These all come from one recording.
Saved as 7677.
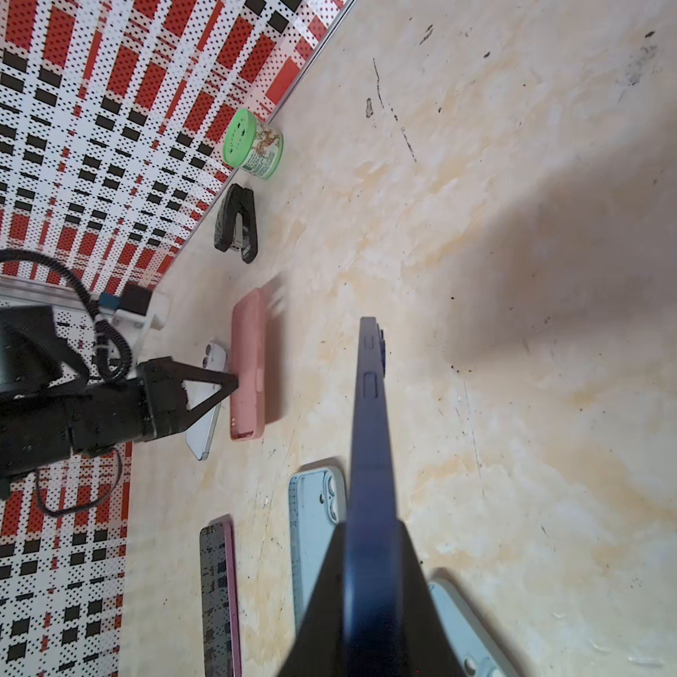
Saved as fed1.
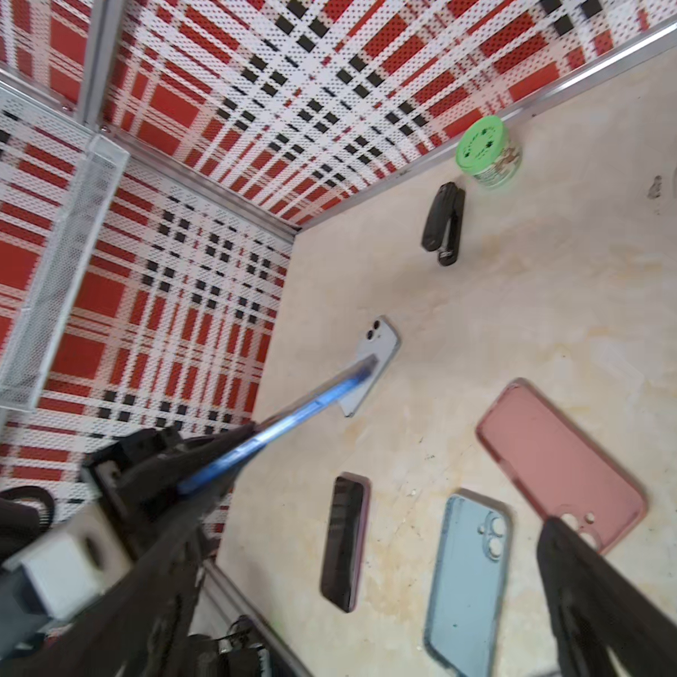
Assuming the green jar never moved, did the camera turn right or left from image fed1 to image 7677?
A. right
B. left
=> A
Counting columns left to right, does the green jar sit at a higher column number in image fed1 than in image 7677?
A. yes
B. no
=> A
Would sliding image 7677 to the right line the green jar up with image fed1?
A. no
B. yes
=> B
